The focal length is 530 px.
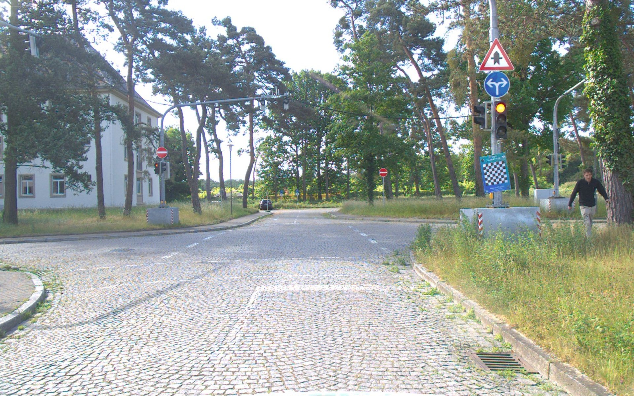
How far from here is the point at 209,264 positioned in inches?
509

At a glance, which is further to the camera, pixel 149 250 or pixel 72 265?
pixel 149 250

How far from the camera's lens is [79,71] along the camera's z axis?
2622cm

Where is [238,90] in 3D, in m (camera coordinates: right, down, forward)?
(-5.28, -6.31, 33.81)

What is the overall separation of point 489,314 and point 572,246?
425 centimetres

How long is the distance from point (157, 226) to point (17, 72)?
31.2ft

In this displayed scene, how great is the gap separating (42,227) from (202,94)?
11.2m

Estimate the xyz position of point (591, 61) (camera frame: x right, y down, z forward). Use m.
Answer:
(6.84, -3.22, 13.55)

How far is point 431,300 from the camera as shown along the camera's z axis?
8.21m

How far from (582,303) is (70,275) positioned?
434 inches

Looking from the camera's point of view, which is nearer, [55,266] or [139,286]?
[139,286]

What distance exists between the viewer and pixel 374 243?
17495 millimetres

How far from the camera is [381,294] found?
8504mm

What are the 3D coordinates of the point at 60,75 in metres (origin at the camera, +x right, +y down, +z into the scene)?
(-12.82, -5.58, 26.14)

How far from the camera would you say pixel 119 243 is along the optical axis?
66.1 feet

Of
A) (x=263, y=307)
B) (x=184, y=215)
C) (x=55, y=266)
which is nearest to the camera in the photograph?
(x=263, y=307)

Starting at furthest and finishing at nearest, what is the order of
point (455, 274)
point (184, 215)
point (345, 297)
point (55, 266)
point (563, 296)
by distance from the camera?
point (184, 215) → point (55, 266) → point (455, 274) → point (345, 297) → point (563, 296)

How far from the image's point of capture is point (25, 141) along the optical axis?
78.3ft

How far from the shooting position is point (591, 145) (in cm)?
1343

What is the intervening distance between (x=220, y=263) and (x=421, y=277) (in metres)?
5.07

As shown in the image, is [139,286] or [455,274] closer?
[455,274]

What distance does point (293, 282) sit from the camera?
9563mm

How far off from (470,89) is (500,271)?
29903 millimetres
